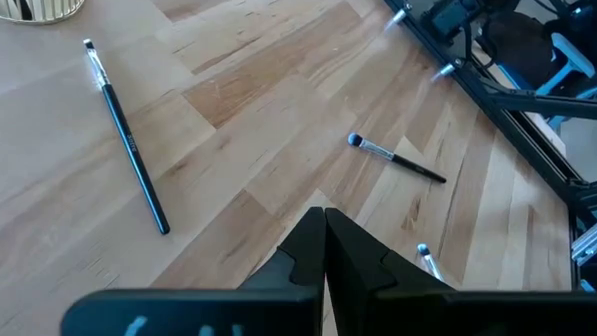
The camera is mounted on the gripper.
pixel <55, 91> z distance from camera (cm): 19
more remote of pixel <430, 77> and pixel <173, 49>: pixel <430, 77>
greater camera distance (pixel <470, 250>, pixel <97, 64>): pixel <470, 250>
